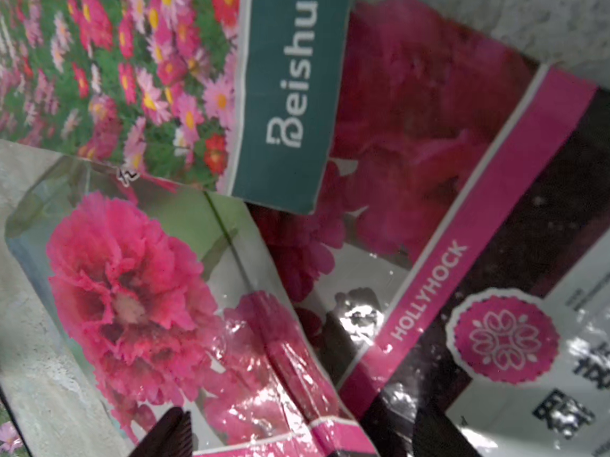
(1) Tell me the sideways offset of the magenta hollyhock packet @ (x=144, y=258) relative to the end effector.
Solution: left: 0.049 meters
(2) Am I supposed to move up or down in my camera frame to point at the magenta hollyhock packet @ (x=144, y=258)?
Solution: up
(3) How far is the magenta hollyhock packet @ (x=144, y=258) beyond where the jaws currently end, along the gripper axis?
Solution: 0.035 meters
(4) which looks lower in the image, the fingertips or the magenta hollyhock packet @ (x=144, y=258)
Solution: the fingertips
